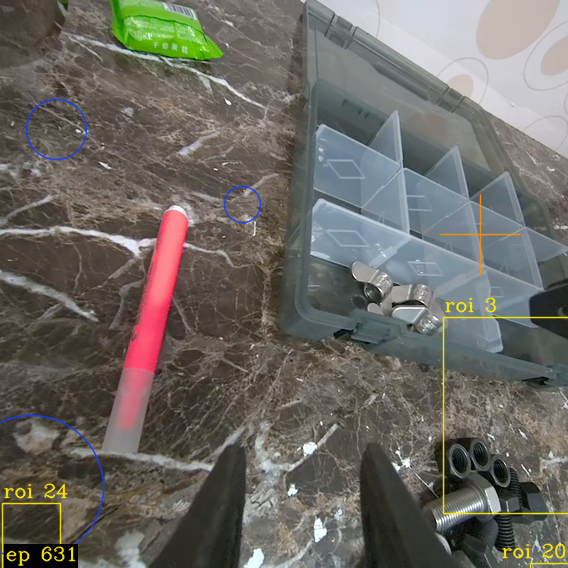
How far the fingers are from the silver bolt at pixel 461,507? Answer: 17.6 cm
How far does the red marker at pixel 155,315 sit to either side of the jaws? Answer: Left: 7.9 cm
